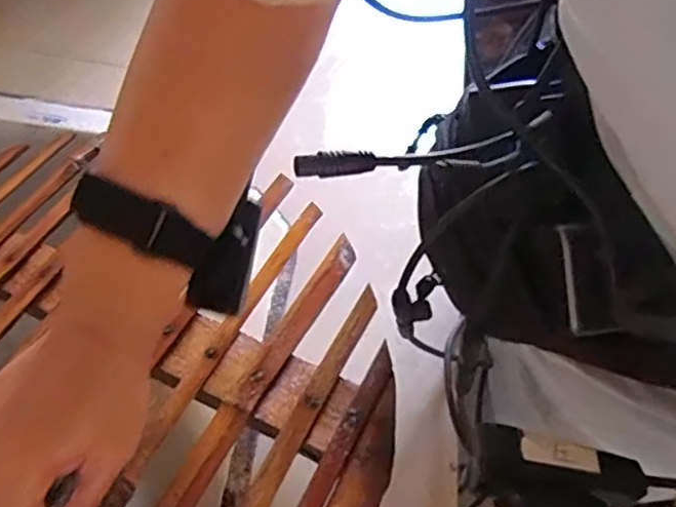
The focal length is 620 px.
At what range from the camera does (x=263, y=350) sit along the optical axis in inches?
15.13

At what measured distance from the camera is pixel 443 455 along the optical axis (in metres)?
0.420

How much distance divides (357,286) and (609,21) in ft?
0.930

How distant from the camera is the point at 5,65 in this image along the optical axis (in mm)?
620

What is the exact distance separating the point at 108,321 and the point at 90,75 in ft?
1.338

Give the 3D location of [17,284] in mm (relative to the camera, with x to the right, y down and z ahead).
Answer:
(-234, 23, 424)

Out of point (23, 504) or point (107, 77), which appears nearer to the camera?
point (23, 504)

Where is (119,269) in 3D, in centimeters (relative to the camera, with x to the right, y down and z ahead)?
(-10.7, 0.8, 28.9)

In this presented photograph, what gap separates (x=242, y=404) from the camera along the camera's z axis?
14.08 inches

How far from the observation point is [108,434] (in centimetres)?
28.9

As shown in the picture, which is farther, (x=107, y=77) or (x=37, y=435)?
(x=107, y=77)

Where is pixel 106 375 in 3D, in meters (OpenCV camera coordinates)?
(-0.115, 0.060, 0.293)

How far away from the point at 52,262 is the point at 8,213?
0.074m

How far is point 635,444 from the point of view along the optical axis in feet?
1.168

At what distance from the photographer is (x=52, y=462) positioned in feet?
0.898

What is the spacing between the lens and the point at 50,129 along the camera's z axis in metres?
0.538

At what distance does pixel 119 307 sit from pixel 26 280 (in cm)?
17.6

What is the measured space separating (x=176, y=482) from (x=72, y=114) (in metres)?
0.371

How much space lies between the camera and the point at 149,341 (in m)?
0.307

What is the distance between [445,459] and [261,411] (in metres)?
0.133
